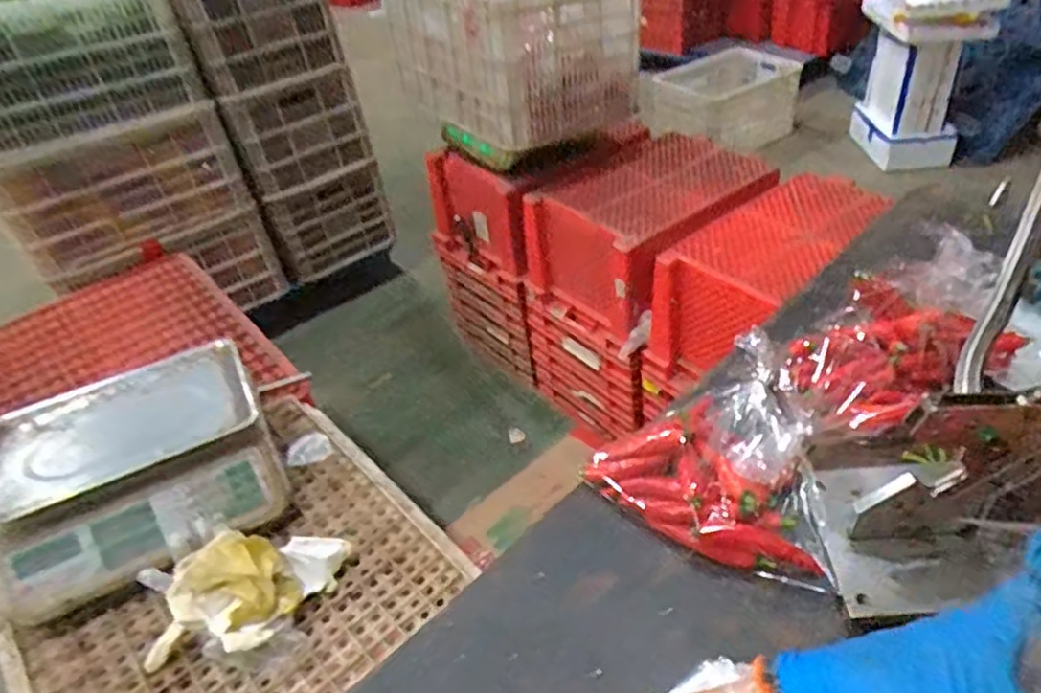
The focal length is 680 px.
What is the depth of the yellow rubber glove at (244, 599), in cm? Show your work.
Endpoints: (137, 580), (337, 580)
True size ≈ 23.9 cm
Apparent size = 337 - 137 = 200 px
Distance = focal length × true size / apparent size = 680 × 23.9 / 200 = 81.3 cm
